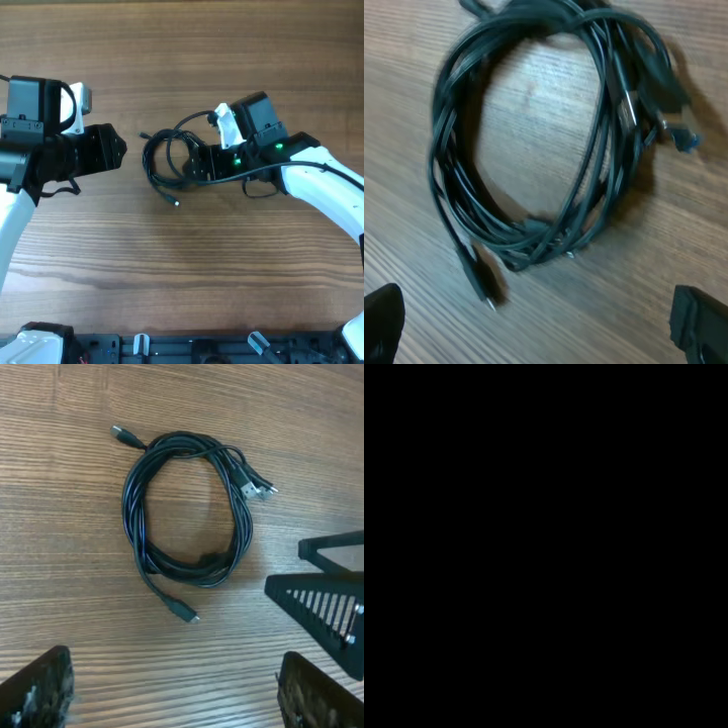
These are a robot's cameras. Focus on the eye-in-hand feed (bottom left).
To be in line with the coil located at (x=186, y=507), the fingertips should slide 0.5 centimetres right.
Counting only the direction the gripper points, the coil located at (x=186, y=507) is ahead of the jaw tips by 22.4 centimetres.
